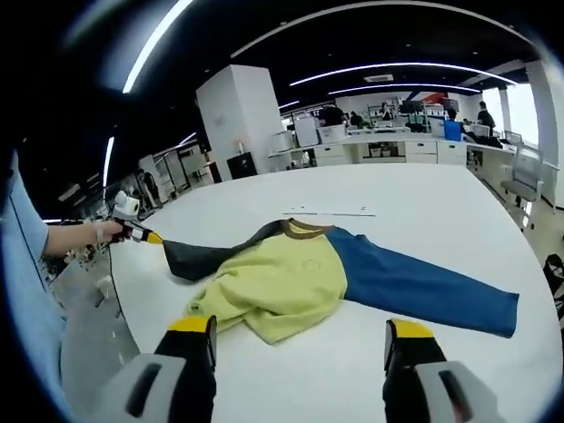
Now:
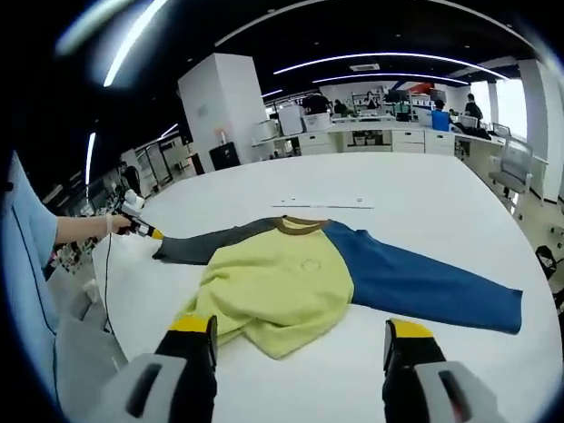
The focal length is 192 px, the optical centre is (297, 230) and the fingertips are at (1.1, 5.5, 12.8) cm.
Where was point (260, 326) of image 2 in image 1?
[260, 315]
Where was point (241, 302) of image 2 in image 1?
[244, 292]
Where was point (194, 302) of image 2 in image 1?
[204, 293]
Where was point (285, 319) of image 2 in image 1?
[282, 309]
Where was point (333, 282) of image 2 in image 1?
[329, 280]
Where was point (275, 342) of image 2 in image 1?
[272, 329]
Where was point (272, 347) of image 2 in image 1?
[269, 333]
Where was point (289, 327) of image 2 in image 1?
[285, 315]
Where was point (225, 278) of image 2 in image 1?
[234, 275]
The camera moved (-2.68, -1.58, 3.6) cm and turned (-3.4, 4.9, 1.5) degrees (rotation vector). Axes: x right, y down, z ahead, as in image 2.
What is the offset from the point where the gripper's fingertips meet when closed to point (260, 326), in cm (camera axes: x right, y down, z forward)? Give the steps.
Match in image 1: (260, 315)
Lens distortion: too large to triangulate
Estimated depth ≈ 23.2 cm
Right of the camera ≈ -5.0 cm
Down from the camera ≈ 13.1 cm
Offset = (right, down, depth) − fingertips = (-5.0, 13.1, 23.2) − (1.1, 5.5, 12.8) = (-6.1, 7.6, 10.4) cm
Between the fingers? no
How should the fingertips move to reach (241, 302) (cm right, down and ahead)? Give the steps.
Match in image 1: (244, 292)
Lens distortion: too large to triangulate
Estimated depth ≈ 24.0 cm
Right of the camera ≈ -7.7 cm
Down from the camera ≈ 9.9 cm
Offset = (right, down, depth) − fingertips = (-7.7, 9.9, 24.0) − (1.1, 5.5, 12.8) = (-8.8, 4.4, 11.2) cm
Between the fingers? no
